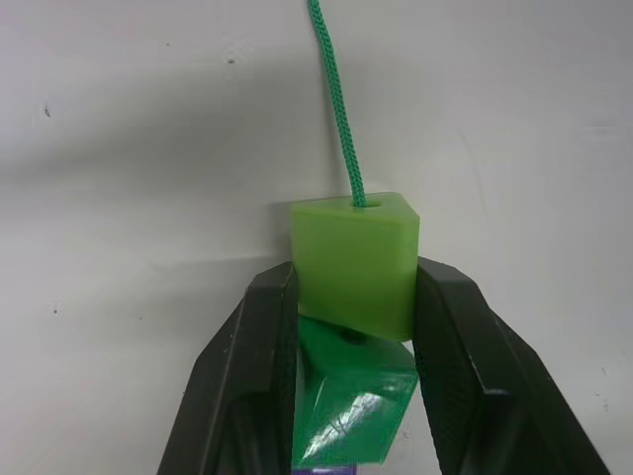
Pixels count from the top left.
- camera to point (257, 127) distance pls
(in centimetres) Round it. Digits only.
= 10
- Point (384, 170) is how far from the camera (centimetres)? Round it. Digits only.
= 11
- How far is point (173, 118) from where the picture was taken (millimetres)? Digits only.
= 100
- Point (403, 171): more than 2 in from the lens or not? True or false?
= true
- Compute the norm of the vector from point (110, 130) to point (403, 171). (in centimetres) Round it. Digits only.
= 8
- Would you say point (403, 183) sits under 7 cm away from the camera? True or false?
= false
